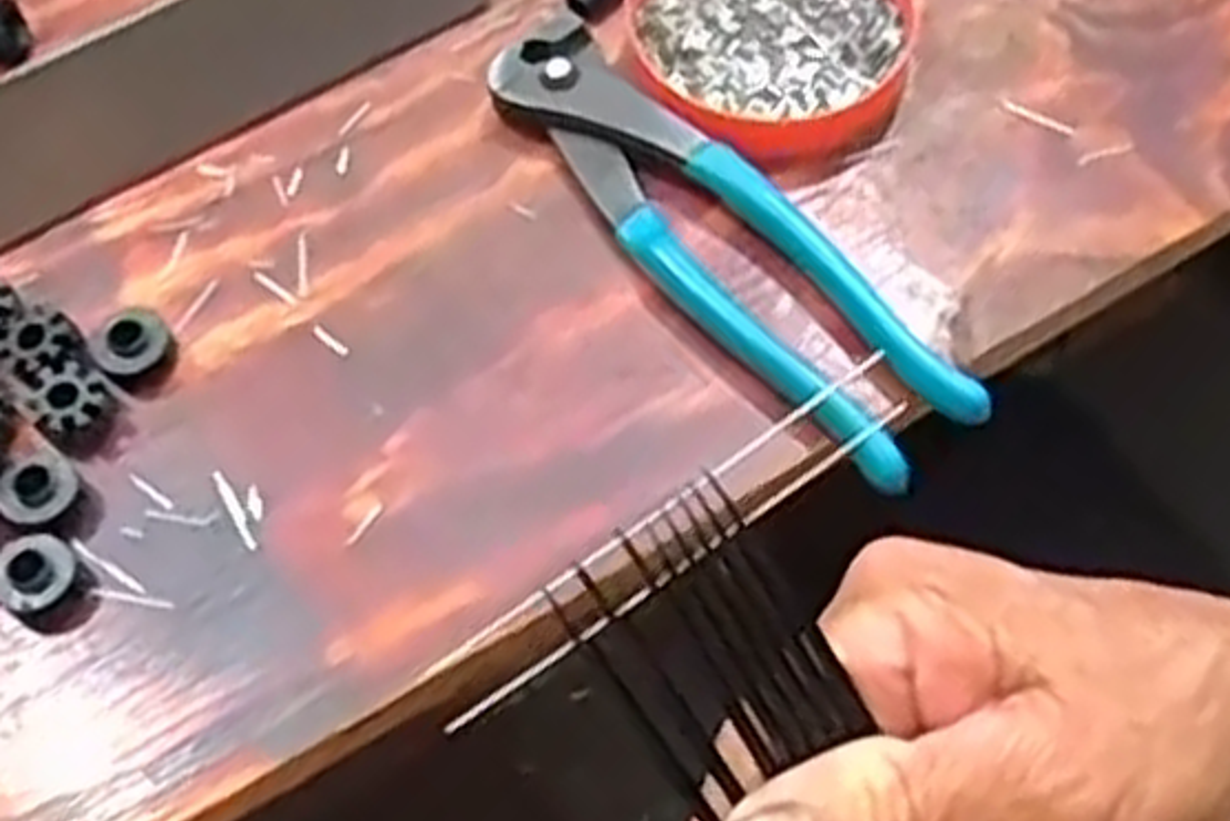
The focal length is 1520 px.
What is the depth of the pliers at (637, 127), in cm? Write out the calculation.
Edge pixels: (534, 31), (962, 424)
True span across the line of sight ≈ 15.0 cm
Span in the image = √((962 - 534)² + (424 - 31)²) = 581 px
Distance = focal length × true span / span in the image = 1520 × 15.0 / 581 = 39.2 cm
